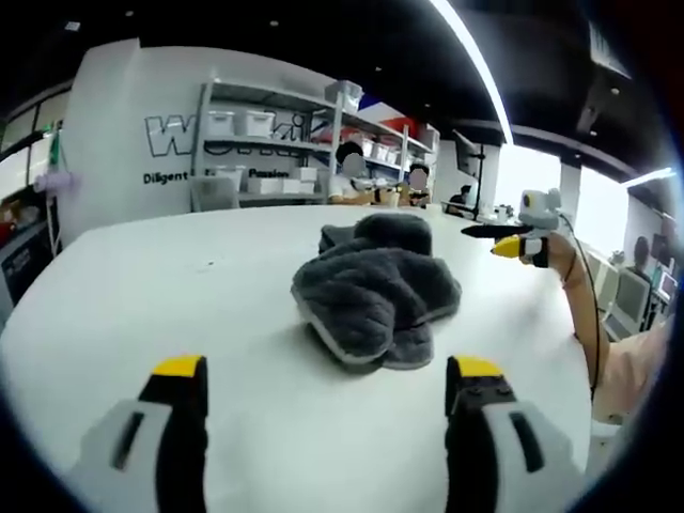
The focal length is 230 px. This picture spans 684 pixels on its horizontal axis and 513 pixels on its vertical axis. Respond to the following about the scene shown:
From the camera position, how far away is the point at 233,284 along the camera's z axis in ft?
1.030

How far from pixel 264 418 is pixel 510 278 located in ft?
1.969

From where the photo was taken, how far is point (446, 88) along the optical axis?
9.313ft

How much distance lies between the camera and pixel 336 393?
16.2 centimetres

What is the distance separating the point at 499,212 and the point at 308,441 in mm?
3885

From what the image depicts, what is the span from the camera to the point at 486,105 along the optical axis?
9.508 feet

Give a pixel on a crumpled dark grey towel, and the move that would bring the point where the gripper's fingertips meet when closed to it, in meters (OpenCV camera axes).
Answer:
(376,291), offset (0.042, -0.018, 0.090)

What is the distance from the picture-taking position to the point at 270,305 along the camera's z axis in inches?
10.97

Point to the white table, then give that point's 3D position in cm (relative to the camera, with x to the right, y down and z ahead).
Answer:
(160, 289), at (-26.6, 4.9, 26.4)

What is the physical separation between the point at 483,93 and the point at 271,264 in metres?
4.548

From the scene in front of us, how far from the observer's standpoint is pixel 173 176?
1.812 m

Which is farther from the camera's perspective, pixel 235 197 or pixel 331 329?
pixel 235 197

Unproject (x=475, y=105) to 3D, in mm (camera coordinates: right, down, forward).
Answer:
(2813, -3066, 3103)

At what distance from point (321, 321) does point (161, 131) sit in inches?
102.25

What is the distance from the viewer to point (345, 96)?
2.312 meters

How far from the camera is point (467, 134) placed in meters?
4.346

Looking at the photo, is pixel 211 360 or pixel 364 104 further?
pixel 364 104

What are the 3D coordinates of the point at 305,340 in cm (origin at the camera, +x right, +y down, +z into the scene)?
(-3.2, 8.8, 22.5)

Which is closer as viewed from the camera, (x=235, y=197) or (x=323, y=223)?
(x=323, y=223)
